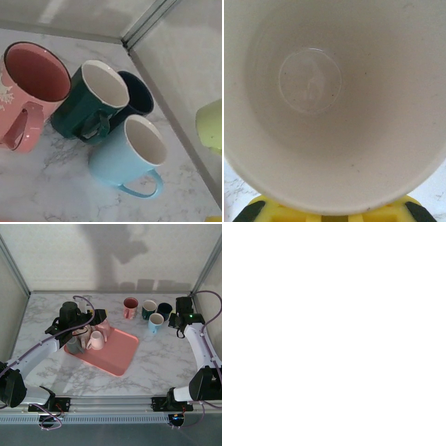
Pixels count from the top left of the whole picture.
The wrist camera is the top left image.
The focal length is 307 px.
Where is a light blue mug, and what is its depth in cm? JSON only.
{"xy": [130, 152], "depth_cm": 41.2}
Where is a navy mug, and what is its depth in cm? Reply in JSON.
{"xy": [141, 92], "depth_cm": 55.2}
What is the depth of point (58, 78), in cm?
38.5
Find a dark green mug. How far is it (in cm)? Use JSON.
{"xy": [95, 101], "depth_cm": 40.9}
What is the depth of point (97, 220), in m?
0.44
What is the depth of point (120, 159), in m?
0.43
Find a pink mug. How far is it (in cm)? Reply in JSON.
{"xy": [21, 94], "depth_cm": 32.6}
